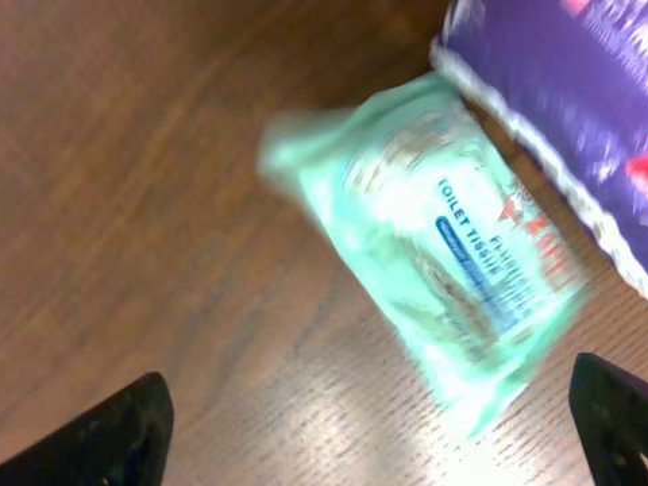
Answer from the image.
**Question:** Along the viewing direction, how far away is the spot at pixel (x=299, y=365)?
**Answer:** 20.3 centimetres.

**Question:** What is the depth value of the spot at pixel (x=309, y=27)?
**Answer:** 17.5 centimetres.

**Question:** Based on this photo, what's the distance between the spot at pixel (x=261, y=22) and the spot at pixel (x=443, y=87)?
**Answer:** 7.8 centimetres.

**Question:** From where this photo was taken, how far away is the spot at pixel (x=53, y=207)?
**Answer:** 19.8 centimetres.

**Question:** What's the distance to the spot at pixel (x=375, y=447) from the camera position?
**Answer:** 20.8 centimetres.

